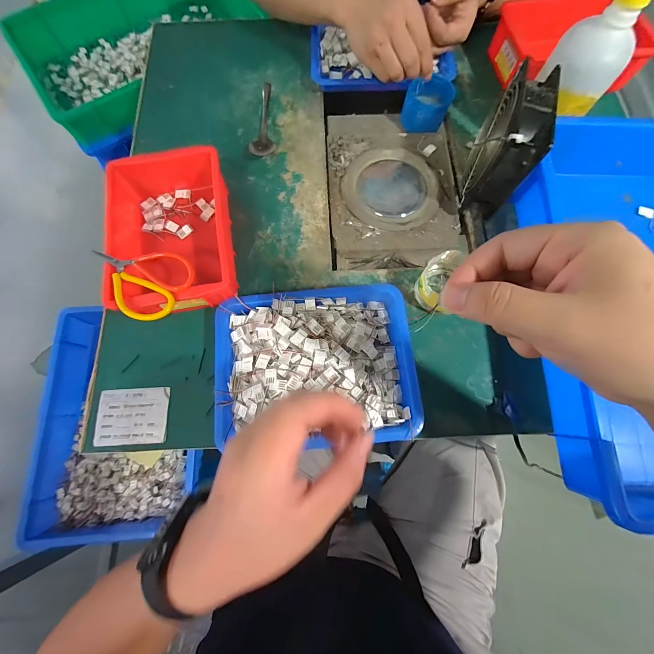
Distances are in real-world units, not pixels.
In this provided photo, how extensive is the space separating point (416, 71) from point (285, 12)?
0.690 ft

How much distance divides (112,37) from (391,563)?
104.7 centimetres

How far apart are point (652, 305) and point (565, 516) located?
2.539 feet

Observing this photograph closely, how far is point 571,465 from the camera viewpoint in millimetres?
295

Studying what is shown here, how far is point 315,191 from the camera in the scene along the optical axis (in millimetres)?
411

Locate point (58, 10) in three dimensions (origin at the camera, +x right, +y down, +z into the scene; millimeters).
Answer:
(-486, -572, 532)

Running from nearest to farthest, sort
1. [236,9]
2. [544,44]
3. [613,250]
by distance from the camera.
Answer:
[613,250]
[544,44]
[236,9]

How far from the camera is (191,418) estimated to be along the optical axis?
329 mm

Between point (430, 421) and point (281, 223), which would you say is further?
point (281, 223)

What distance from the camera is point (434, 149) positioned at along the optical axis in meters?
0.430

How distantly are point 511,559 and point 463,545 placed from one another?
43.3 cm

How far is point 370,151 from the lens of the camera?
16.74 inches

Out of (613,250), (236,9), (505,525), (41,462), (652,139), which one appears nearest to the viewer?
(613,250)

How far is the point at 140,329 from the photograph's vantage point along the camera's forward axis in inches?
13.81

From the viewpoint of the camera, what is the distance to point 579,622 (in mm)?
583

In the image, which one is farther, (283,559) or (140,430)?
(140,430)

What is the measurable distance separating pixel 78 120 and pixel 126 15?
0.280m

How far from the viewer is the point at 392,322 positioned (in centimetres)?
35.2

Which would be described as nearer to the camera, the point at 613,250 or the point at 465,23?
the point at 613,250

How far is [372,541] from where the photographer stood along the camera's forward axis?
434 millimetres

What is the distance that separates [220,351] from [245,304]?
59mm

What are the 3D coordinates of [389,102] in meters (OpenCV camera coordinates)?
(0.121, -0.436, 0.572)

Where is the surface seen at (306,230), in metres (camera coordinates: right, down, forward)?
(-0.028, -0.130, 0.395)
